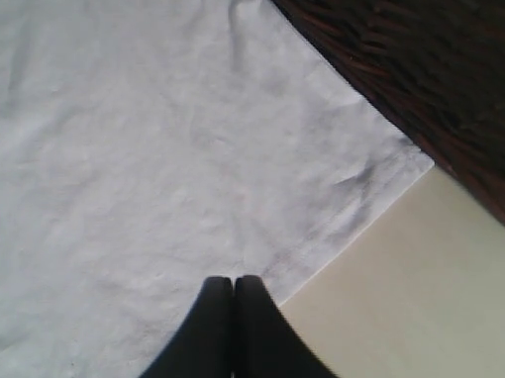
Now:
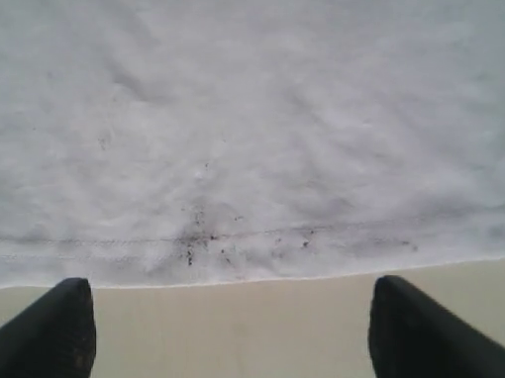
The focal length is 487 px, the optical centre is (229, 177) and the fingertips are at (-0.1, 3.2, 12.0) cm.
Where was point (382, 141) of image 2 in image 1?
[175, 280]
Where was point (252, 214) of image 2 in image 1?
out of view
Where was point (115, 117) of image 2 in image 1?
out of view
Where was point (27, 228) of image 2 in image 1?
out of view
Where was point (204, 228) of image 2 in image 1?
out of view
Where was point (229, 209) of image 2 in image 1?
out of view
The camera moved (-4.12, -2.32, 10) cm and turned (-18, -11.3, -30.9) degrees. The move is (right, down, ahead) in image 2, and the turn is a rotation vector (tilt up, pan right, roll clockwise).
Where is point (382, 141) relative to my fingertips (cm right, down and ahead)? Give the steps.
Match in image 1: (175, 280)
Lens distortion: small
With the camera's turn undone = (175, 280) rotated by (18, 11.3, 30.9) degrees = (264, 116)
Parallax in x = 264 - 382 = -118 px
Pixels from centre = 264 - 229 = 35 px
Depth = (focal length * move right - pixels from centre * move ahead) / parallax = (487 * (-4.12) - 35 * 10) / (-118) = (-2006.44 - 350) / (-118) = -2356.44 / (-118) = 20.0 cm
Right of the camera = (x - centre x) * depth / focal length = (382 - 229) * 20.0 / 487 = 6.3 cm
Down from the camera = (y - centre y) * depth / focal length = (141 - 177) * 20.0 / 487 = -1.5 cm
Offset = (right, down, depth) - fingertips = (6.3, -1.5, 20.0) - (-0.1, 3.2, 12.0) = (6.4, -4.7, 8.0) cm
If I closed now, would that point be between the fingertips? no
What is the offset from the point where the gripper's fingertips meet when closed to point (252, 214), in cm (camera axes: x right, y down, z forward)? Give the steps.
Match in image 1: out of view, so can't triangulate
Depth ~ 20.2 cm
Right of the camera = (x - centre x) * depth / focal length = (252 - 229) * 20.2 / 487 = 1.0 cm
Down from the camera = (y - centre y) * depth / focal length = (214 - 177) * 20.2 / 487 = 1.5 cm
Offset = (right, down, depth) - fingertips = (1.0, 1.5, 20.2) - (-0.1, 3.2, 12.0) = (1.1, -1.7, 8.2) cm
If I closed now, would that point be between the fingertips? no
